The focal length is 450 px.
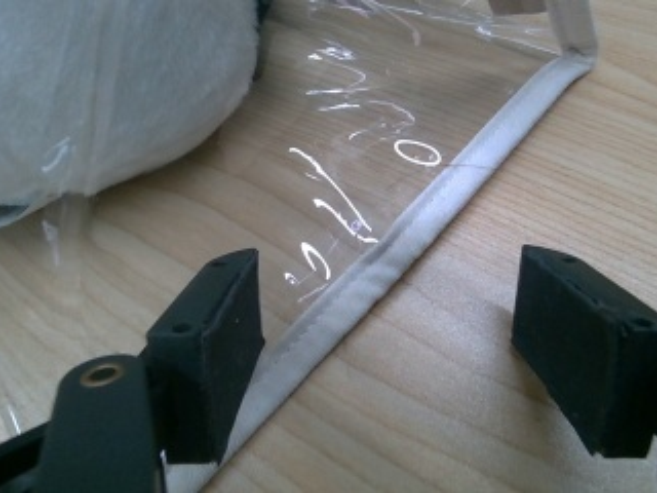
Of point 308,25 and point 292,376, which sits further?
point 308,25

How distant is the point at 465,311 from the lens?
0.416 feet

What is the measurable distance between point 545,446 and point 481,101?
116 mm

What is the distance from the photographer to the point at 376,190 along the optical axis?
15.1cm

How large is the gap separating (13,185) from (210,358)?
0.334ft

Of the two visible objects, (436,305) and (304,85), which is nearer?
(436,305)

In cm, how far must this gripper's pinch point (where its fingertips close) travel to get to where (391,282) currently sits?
2.1

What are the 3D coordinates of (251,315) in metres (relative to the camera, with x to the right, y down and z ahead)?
(-0.016, 0.014, 0.092)

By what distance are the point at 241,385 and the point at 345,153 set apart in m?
0.098

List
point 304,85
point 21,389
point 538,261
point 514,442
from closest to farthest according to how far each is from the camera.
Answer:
point 538,261 → point 514,442 → point 21,389 → point 304,85

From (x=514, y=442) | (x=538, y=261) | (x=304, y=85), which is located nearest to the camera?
(x=538, y=261)

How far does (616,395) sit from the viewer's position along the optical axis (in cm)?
6.5

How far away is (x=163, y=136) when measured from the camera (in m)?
0.145

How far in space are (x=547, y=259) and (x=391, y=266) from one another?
0.053 m

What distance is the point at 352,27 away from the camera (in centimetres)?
19.6

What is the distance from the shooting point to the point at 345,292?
0.133 meters

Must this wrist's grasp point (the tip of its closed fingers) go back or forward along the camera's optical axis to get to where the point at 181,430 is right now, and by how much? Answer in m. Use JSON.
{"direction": "back", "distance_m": 0.039}

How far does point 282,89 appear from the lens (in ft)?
0.596

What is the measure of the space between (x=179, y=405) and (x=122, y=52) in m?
0.088

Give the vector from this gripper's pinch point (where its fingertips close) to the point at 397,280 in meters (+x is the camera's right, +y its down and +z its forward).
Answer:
(0.006, 0.004, 0.021)

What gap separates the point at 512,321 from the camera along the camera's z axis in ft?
0.404

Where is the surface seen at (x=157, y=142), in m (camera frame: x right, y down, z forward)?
(-0.055, -0.033, 0.145)

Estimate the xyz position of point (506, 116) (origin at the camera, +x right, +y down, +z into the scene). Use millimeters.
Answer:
(64, -47, 157)

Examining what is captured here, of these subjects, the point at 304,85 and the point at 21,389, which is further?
the point at 304,85

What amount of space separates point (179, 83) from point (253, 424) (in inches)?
3.96

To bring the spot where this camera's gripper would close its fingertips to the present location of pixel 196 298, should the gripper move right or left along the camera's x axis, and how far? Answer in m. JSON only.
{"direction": "left", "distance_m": 0.037}

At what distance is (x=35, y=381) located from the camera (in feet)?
0.444
